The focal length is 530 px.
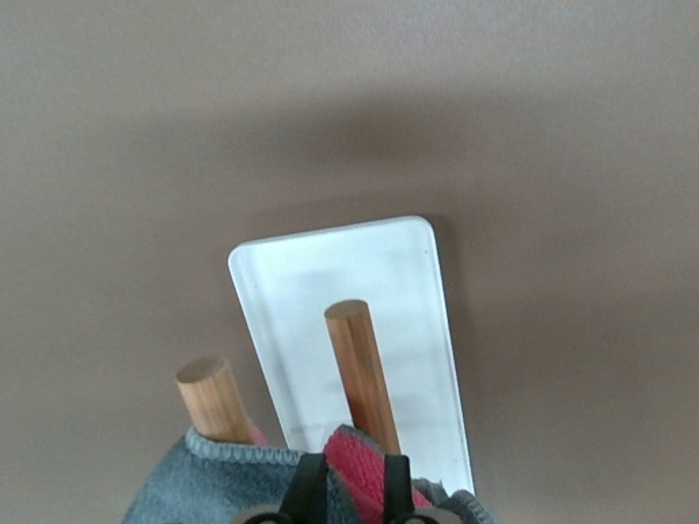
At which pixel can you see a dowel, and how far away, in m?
(363, 376), 0.177 m

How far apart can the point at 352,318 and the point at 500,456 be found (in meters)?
0.19

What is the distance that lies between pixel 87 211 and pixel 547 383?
264 mm

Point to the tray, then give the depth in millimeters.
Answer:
[356,261], 270 millimeters

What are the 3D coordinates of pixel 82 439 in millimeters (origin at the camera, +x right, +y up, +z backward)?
(-170, -113, -341)

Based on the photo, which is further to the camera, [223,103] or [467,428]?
[467,428]

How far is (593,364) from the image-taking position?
280 mm

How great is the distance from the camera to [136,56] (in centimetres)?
25.0

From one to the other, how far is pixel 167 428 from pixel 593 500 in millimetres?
272

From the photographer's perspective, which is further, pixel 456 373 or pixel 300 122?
pixel 456 373

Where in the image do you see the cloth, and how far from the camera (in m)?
(200, 492), 0.157 m

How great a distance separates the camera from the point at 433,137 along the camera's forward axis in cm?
24.6

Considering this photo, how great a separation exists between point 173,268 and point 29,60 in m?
0.11

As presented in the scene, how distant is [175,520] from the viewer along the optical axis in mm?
164

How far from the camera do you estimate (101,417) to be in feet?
1.09

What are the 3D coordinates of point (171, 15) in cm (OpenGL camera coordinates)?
(-7.8, 10.8, -24.2)

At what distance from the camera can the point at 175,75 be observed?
251 mm

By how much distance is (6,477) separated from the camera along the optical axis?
36.1cm

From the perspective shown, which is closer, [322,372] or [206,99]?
[206,99]

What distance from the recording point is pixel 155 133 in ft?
0.86
